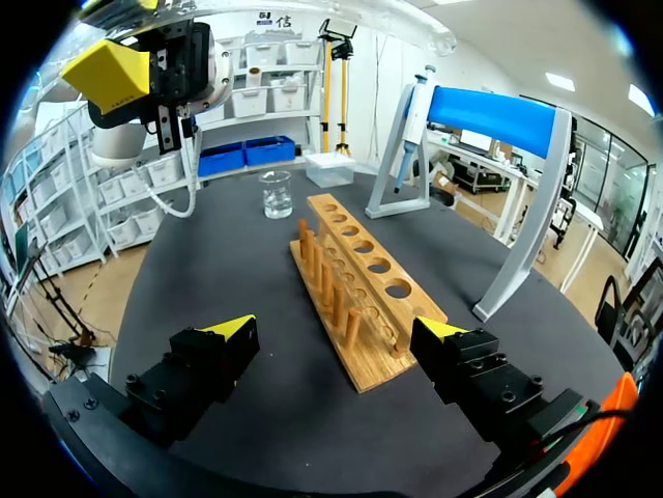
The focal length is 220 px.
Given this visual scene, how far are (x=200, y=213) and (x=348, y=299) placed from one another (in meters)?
0.439

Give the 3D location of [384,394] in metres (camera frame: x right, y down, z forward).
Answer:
(0.046, 0.141, 0.163)

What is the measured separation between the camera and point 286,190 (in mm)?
413

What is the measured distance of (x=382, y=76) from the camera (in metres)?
2.058

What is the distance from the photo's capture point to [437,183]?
200.1 centimetres

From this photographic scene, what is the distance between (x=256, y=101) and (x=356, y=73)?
1.355 m

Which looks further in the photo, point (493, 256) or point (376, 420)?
point (493, 256)

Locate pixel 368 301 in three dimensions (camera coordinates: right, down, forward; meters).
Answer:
(0.037, 0.067, 0.242)

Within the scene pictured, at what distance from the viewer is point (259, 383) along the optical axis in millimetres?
171

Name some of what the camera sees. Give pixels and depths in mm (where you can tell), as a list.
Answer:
- wooden test tube rack (357, 280)
- beaker (276, 192)
- blue-barred stand (486, 112): 198 mm
- pipette (410, 129): 290 mm

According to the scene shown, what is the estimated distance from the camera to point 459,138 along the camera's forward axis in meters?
1.834

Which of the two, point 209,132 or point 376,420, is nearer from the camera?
point 376,420

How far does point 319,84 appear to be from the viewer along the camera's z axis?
5.708 ft

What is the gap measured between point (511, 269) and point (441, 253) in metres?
0.151

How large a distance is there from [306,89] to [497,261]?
2.220m

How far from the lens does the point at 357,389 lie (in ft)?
0.544

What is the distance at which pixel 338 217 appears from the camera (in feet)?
0.875
